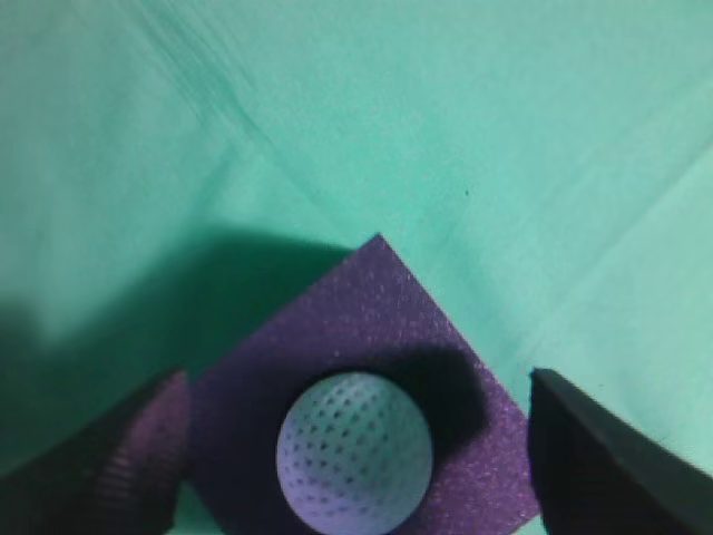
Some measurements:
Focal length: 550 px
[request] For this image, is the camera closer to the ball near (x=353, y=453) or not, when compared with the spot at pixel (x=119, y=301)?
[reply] Yes
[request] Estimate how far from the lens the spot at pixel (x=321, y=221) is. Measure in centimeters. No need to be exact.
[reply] The spot at pixel (x=321, y=221) sits about 22 cm away.
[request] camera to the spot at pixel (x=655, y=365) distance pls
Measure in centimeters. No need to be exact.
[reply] It's roughly 21 cm from the lens.
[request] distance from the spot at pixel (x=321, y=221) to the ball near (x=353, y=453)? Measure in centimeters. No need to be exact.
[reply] 12 cm or so.
